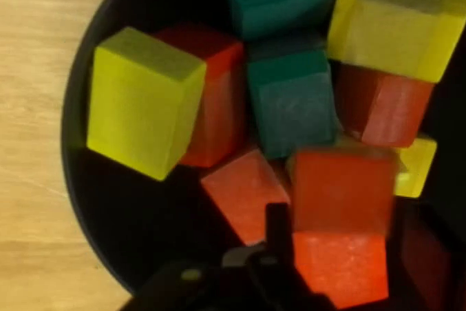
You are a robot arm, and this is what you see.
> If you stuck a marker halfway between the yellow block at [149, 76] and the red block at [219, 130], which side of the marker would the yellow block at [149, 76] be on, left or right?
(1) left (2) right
(1) left
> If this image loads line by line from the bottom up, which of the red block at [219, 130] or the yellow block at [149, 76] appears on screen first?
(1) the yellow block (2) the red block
(2) the red block
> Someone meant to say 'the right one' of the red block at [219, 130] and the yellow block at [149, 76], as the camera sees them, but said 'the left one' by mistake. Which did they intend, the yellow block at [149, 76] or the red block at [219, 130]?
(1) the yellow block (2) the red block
(2) the red block
